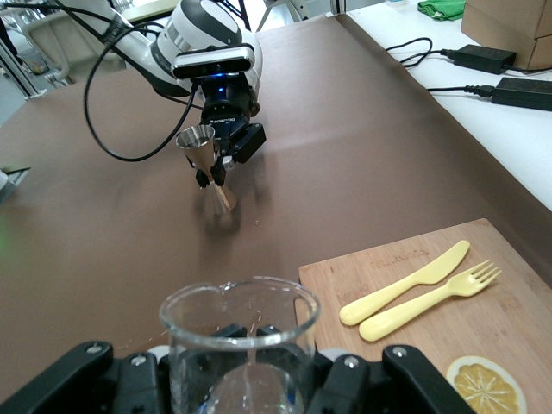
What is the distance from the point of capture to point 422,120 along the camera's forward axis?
1.967ft

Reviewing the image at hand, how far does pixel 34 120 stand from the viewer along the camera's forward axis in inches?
41.04

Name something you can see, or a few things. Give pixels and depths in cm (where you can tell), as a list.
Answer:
- beaker (239,332)
- jigger (203,152): 42.3 cm

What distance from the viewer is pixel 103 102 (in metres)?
1.02

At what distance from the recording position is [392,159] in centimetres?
53.9

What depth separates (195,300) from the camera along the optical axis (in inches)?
7.63

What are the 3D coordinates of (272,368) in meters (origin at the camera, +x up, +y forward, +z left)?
(-0.047, 0.097, 0.002)

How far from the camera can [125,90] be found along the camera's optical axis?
105.4 centimetres

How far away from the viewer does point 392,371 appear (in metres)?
0.10

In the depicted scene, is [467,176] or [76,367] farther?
[467,176]

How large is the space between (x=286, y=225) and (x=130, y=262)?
0.792ft

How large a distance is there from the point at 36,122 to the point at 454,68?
1.17 metres

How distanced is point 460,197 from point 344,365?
1.370ft

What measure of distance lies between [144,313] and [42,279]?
0.21 m

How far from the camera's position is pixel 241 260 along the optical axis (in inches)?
17.97

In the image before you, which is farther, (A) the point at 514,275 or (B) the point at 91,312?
(B) the point at 91,312

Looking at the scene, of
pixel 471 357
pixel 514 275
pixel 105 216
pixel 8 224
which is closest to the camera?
pixel 471 357

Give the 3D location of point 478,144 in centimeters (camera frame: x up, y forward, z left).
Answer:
(10.1, 52.2, -31.5)
